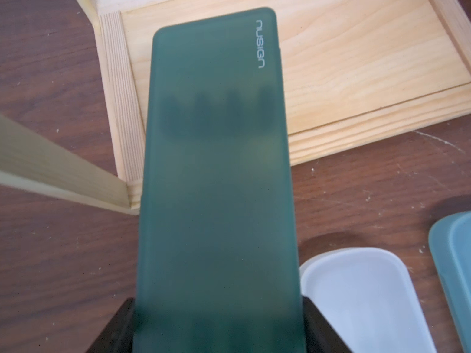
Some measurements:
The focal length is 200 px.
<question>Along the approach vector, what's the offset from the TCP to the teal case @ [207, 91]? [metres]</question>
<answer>0.049 m.</answer>
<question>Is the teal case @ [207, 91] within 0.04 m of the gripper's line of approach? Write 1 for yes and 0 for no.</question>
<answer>0</answer>
